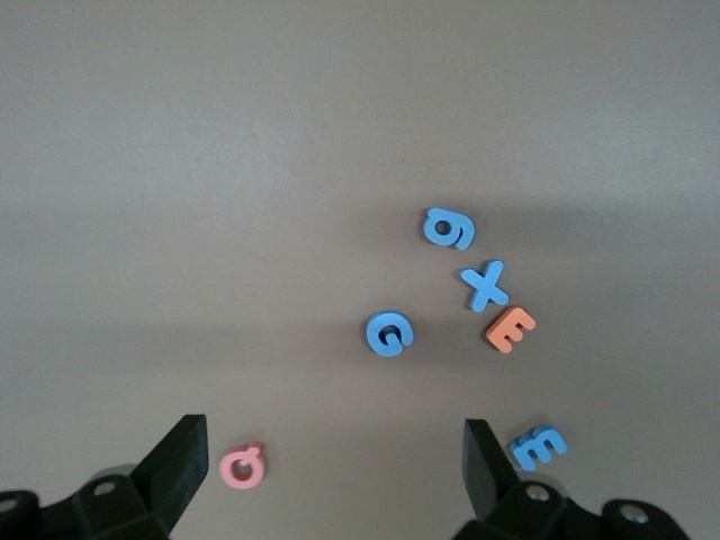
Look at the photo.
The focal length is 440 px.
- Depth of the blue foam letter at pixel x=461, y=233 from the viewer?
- It's 29.8 centimeters away.
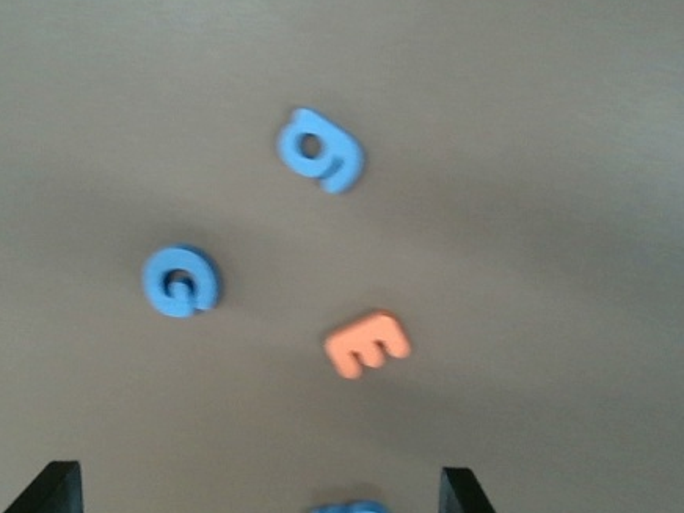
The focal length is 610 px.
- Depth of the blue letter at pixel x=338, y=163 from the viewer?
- It's 24.5 centimeters away.
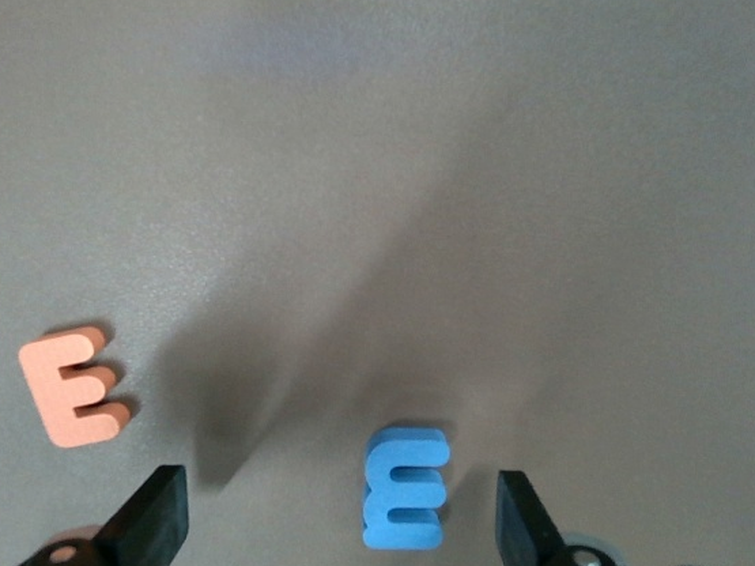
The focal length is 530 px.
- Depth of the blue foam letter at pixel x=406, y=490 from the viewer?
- It's 15.3 centimeters away.
